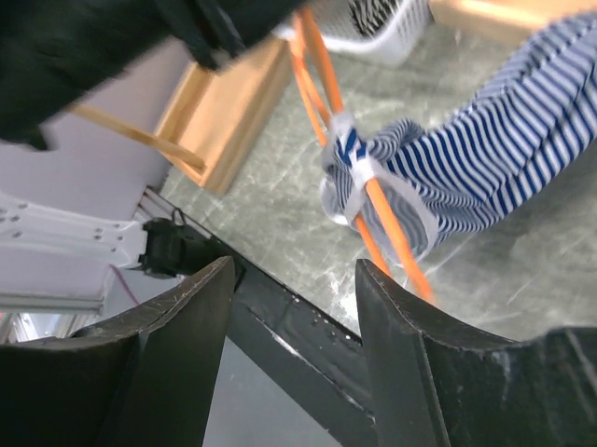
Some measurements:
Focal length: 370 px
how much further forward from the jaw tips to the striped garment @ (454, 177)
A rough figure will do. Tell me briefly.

174 millimeters ahead.

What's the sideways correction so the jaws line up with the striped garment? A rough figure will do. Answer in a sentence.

My estimate is 145 millimeters right.

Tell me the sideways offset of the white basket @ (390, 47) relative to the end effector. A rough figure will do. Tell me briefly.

Should be 110 millimeters right.

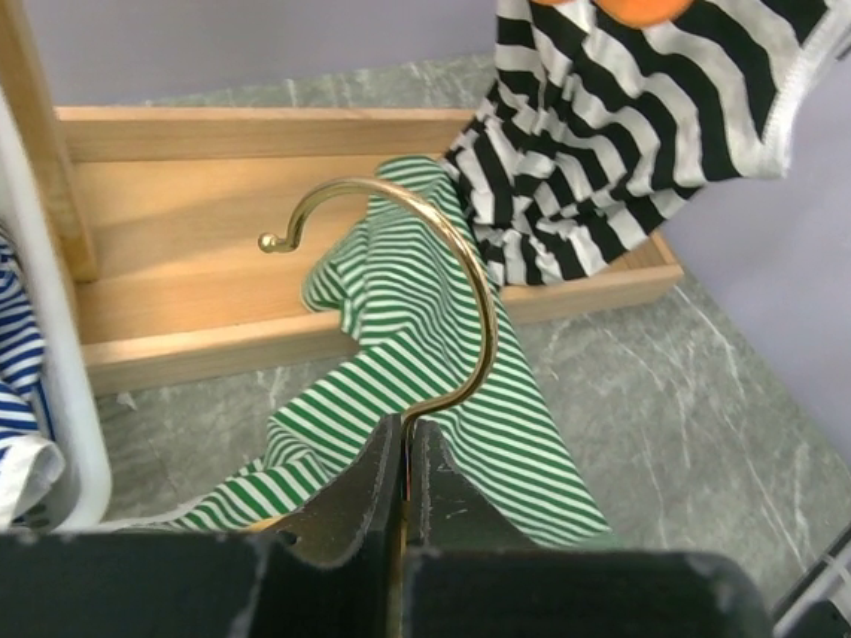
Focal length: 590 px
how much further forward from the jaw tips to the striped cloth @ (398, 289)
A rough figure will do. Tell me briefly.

232 millimeters ahead.

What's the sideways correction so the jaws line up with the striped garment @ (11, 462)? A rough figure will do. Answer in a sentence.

My estimate is 216 millimeters left.

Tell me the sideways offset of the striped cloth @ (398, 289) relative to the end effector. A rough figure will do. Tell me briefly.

Should be 26 millimeters left.

